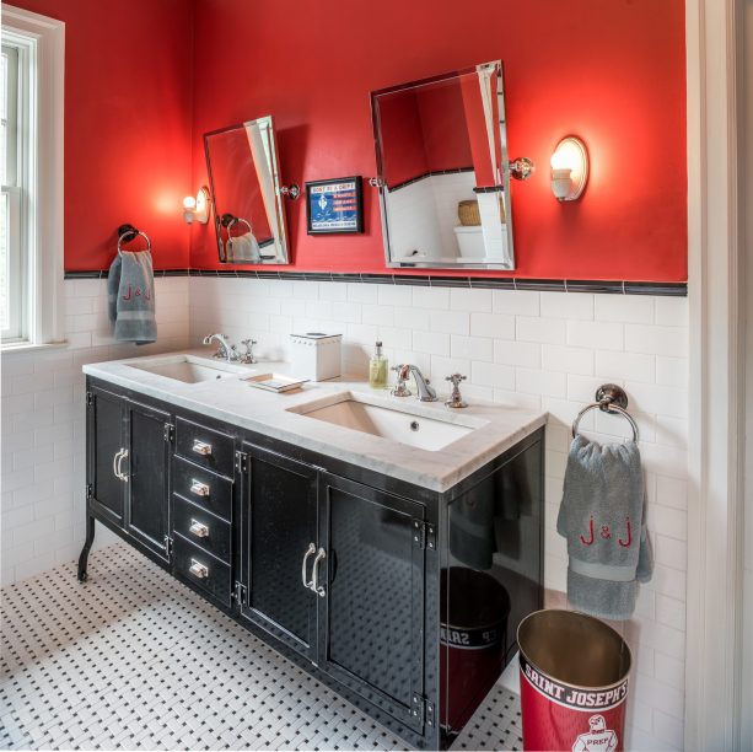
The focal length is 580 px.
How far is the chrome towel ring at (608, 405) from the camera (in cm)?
188.5
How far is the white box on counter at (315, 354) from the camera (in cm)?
258.2
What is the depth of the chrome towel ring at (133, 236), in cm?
311.1
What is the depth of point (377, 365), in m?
2.443
